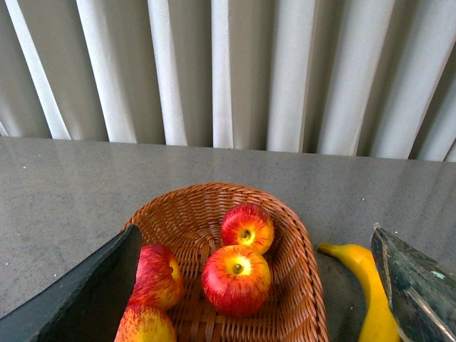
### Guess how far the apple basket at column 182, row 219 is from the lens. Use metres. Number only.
0.425

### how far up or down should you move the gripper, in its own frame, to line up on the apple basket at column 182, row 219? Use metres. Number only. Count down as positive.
0.199

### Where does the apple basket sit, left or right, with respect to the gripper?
left

